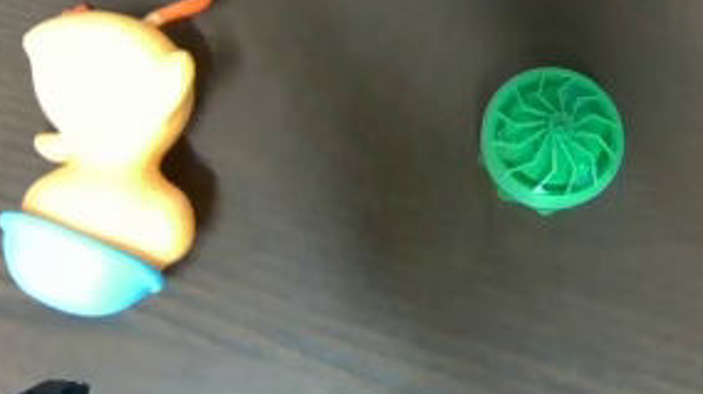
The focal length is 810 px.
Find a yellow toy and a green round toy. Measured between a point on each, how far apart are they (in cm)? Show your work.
Yellow toy: pixel (97, 231), depth ~ 25.1 cm
Green round toy: pixel (548, 125), depth ~ 28.6 cm
Difference in the image plane ~ 14.8 cm
Depth difference = 28.6 - 25.1 = 3.5 cm
Total distance = sqrt(difference in the image plane**2 + depth difference**2) = sqrt(14.8**2 + 3.5**2) = 15.2 cm
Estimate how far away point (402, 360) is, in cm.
28.9
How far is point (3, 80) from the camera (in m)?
0.302
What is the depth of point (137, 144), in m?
0.268
